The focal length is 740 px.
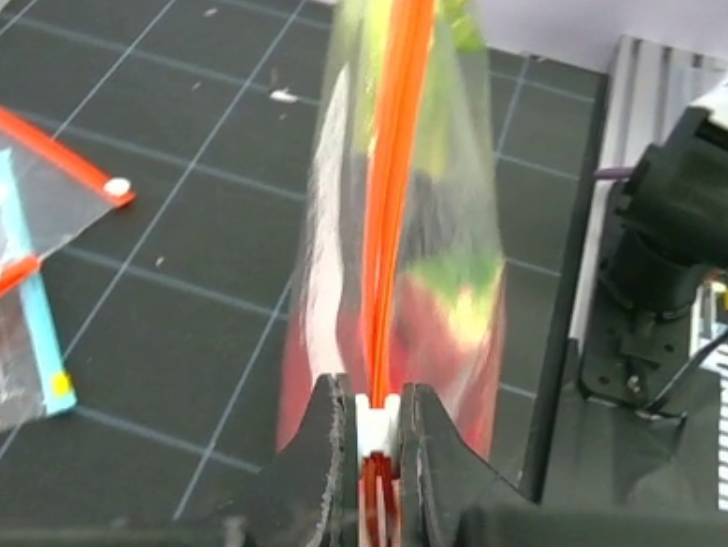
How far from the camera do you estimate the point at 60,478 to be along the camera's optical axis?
0.41 metres

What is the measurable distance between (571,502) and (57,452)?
0.972 ft

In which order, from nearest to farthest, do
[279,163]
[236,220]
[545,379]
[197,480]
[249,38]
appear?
[197,480], [545,379], [236,220], [279,163], [249,38]

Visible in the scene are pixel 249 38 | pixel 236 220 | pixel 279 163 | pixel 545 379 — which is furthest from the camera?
pixel 249 38

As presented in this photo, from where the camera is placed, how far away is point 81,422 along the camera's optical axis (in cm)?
43.0

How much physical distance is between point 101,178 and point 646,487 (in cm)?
42.2

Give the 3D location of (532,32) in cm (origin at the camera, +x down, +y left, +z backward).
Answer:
(-24.0, -16.9, -73.8)

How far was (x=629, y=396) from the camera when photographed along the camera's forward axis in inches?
17.83

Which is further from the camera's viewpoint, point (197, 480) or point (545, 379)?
point (545, 379)

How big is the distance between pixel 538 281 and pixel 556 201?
8.4 centimetres

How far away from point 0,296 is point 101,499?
0.15 metres

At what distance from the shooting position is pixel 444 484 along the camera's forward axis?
0.09 metres

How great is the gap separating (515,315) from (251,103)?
0.918 ft

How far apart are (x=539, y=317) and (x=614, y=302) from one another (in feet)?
0.17

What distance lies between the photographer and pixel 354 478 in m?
0.10

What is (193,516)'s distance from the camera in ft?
1.31

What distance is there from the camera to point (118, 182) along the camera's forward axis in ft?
1.76

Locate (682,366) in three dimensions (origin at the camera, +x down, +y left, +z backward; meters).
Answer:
(0.060, -0.208, -0.467)

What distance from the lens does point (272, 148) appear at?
580mm

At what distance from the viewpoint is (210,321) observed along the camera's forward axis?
480 mm

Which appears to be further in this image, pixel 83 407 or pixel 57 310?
pixel 57 310

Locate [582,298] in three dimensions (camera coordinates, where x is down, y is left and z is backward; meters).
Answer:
(0.018, -0.152, -0.505)

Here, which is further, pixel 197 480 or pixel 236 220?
pixel 236 220
